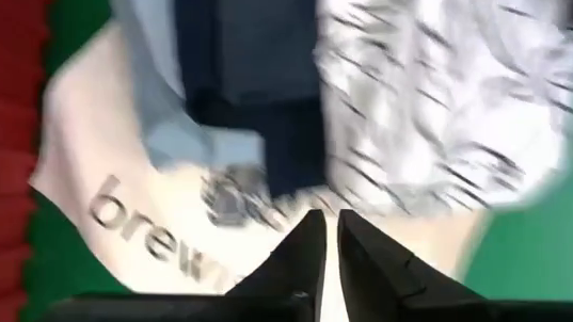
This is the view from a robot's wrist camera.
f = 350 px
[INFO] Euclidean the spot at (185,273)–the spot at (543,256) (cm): 24.7
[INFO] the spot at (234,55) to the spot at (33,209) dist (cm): 18.9
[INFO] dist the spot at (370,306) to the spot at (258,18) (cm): 15.3
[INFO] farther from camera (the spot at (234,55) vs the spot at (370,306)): spot at (234,55)
